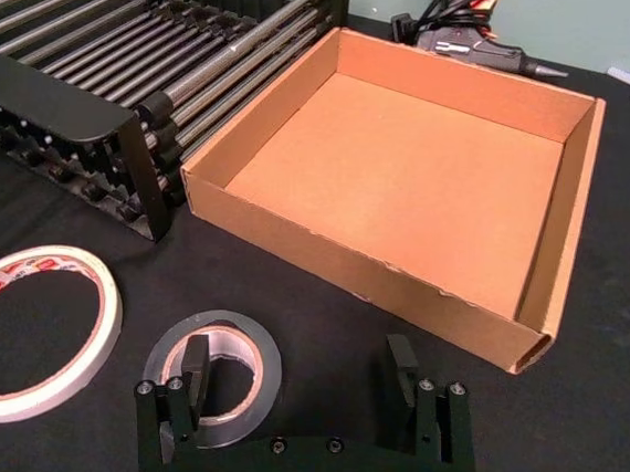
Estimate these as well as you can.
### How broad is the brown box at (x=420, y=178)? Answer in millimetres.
202 millimetres

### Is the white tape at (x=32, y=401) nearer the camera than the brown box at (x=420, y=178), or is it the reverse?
the white tape

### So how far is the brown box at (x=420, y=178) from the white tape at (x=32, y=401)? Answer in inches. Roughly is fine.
10 inches

